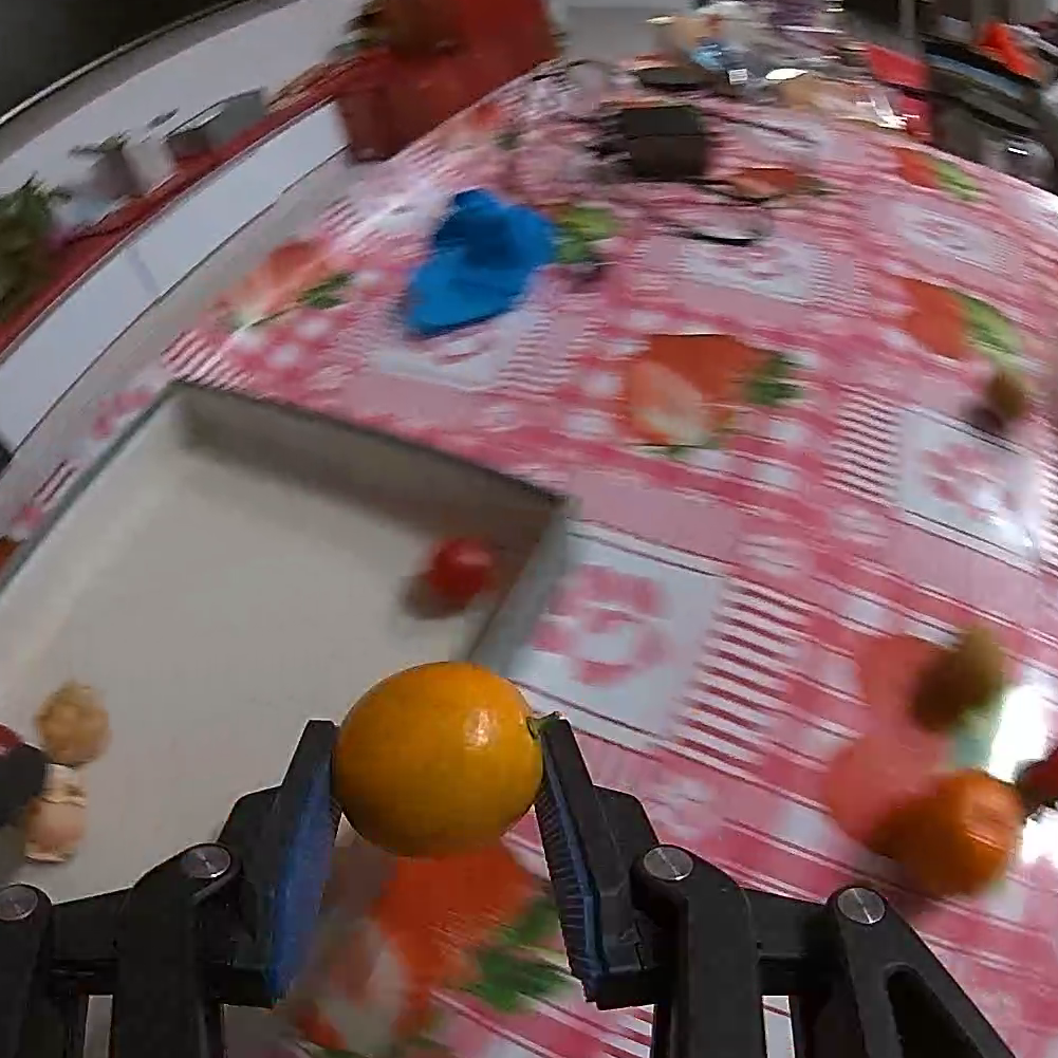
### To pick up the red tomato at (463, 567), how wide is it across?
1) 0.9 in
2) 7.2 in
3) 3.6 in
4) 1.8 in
1

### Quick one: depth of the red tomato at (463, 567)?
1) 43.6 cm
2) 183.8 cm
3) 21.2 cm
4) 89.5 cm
3

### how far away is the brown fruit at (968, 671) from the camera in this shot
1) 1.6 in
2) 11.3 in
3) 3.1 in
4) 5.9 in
4

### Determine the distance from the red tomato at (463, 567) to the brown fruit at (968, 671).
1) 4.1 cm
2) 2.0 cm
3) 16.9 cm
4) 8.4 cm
3

